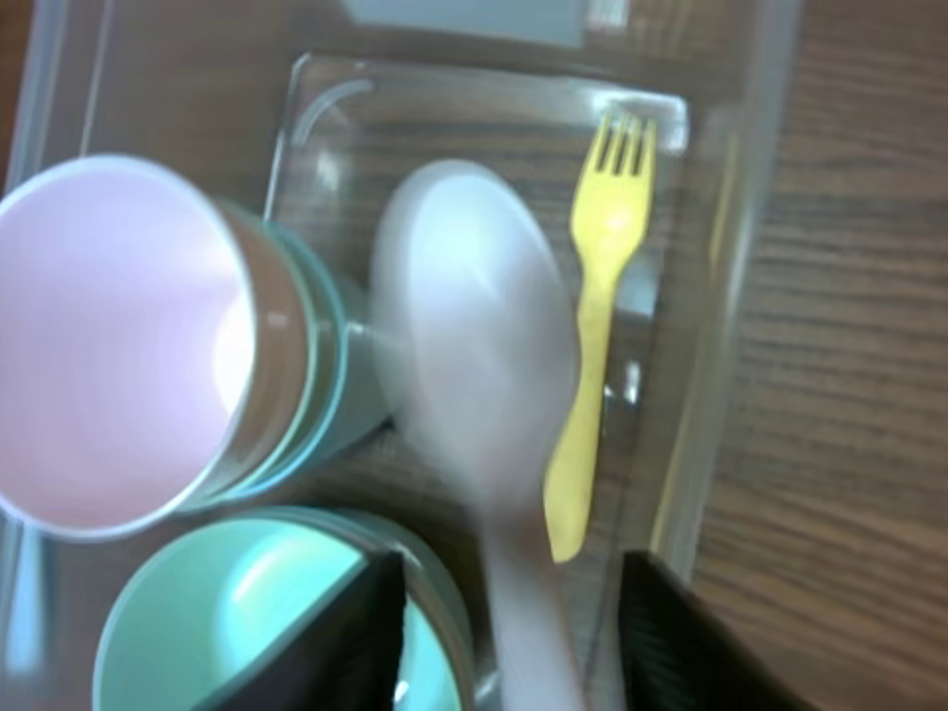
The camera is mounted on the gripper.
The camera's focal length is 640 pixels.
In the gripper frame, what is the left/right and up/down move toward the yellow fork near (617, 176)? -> 0.039 m right, 0.035 m up
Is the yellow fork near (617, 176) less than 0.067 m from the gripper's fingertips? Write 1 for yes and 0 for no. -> 0
